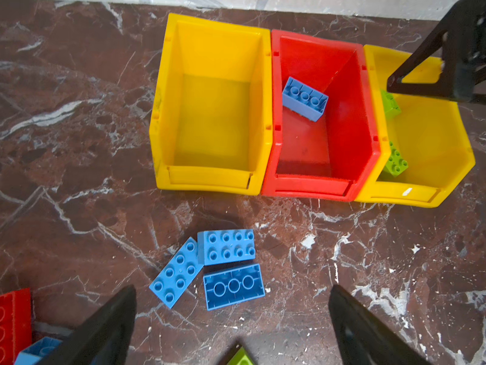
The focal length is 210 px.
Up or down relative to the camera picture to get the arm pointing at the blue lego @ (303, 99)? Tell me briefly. Move up in the image.
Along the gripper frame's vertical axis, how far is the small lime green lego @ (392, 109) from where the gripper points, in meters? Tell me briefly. 0.039 m up relative to the gripper axis.
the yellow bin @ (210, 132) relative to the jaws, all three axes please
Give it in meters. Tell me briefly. Shift 0.027 m left, 0.017 m up and 0.223 m forward.
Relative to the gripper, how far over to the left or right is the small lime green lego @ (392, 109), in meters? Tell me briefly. Estimate: 0.251 m right.
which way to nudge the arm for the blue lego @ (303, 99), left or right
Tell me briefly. right
